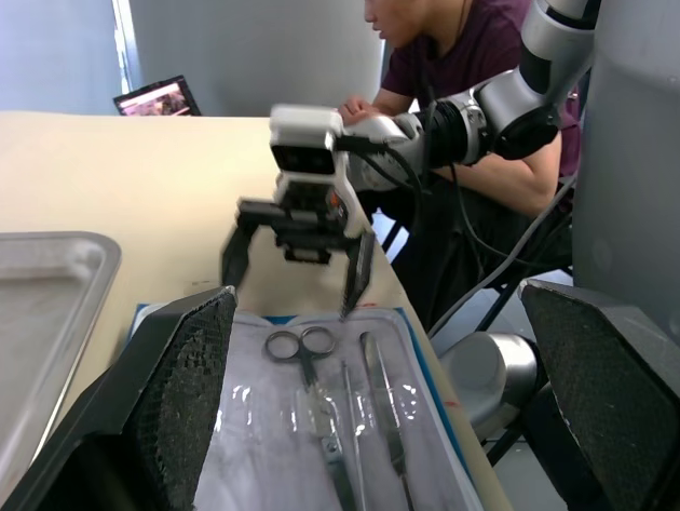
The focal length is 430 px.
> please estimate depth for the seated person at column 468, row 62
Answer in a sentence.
I'd estimate 32.4 inches.
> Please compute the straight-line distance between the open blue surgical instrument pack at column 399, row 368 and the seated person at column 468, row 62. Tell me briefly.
Around 29.6 inches, point to point.
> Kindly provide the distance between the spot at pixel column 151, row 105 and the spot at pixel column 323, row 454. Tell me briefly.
Straight line: 42.3 inches.
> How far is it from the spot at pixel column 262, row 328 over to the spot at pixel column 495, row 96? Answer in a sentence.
The distance is about 11.2 inches.
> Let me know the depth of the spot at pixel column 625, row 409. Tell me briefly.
Looks like 2.7 inches.
